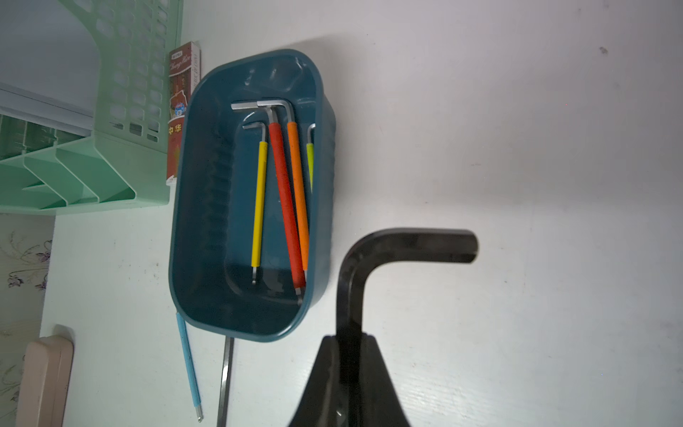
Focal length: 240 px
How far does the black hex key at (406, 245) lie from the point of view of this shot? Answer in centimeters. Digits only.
8.5
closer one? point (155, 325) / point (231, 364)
point (231, 364)
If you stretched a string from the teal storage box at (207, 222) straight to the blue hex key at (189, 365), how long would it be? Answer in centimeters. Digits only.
17.5
